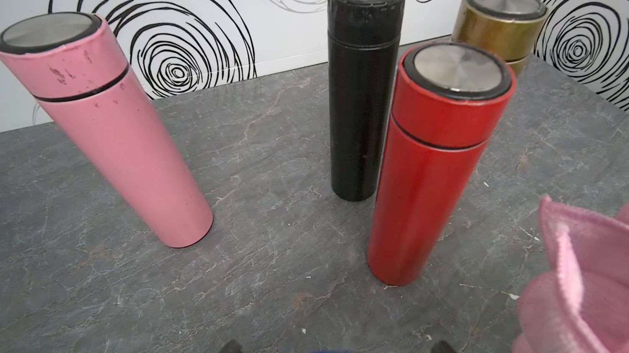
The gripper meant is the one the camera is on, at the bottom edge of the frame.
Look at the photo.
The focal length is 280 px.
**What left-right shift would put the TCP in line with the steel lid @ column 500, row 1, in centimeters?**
right by 12.5

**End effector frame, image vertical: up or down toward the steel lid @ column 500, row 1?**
up

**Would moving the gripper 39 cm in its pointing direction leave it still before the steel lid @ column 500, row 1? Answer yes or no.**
no

